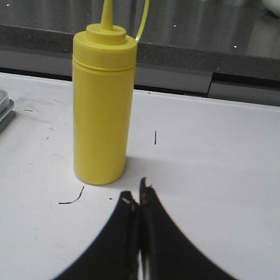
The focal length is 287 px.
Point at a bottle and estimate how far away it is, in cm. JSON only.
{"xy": [103, 111], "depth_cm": 28.3}
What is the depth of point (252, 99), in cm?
57.5
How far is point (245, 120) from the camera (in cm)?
51.3
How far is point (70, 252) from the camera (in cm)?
26.5
